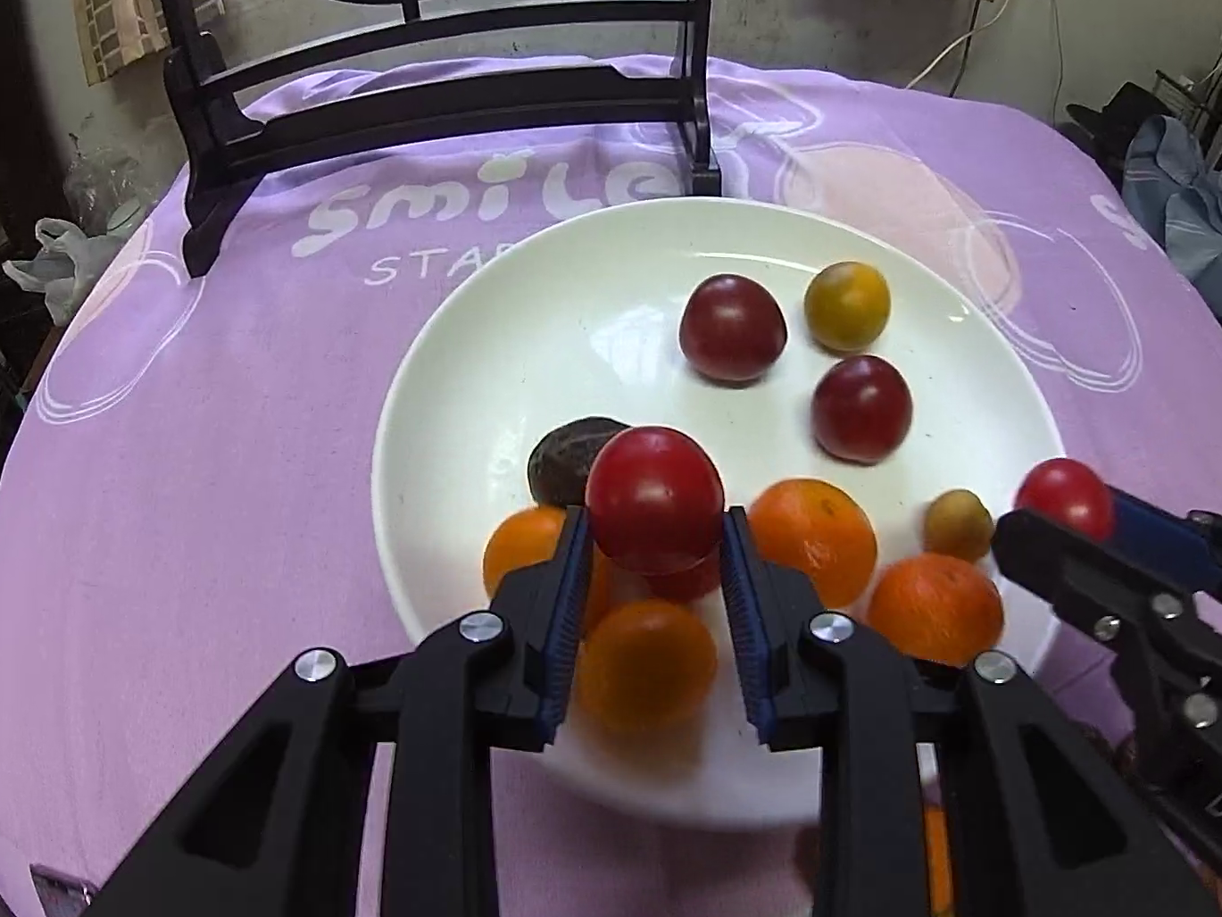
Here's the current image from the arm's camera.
If I want to set a napkin beside the yellow-green fruit near (847,299) on the side away from the red tomato near (653,488), which side of the yellow-green fruit near (847,299) is that in the image, left or right?
[A] left
[B] right
-> B
Explaining to a person looking back at the camera: is the red tomato near (653,488) on their right or left relative to the yellow-green fruit near (847,299)?
[A] left
[B] right
-> B
In a coordinate system for this image where y increases upward, would the yellow-green fruit near (847,299) get a higher y value than the dark wrinkled fruit near (560,464)?
[A] no
[B] yes
-> B
